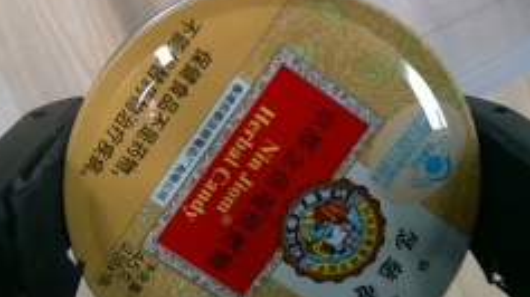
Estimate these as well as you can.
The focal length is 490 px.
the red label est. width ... 1.4 cm
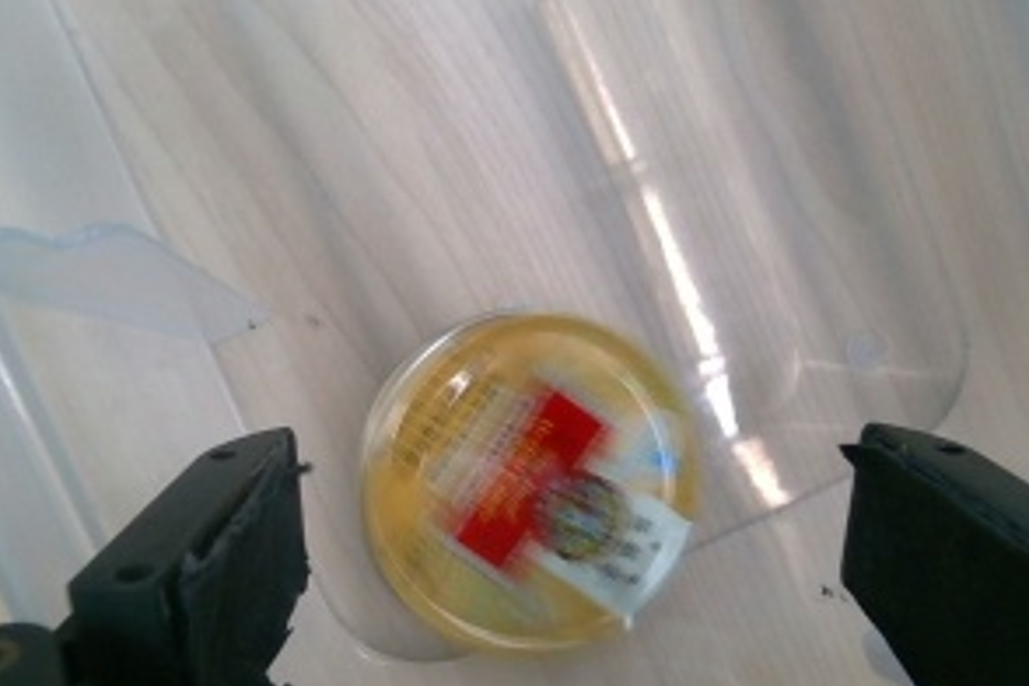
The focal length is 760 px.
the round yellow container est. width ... 7.5 cm
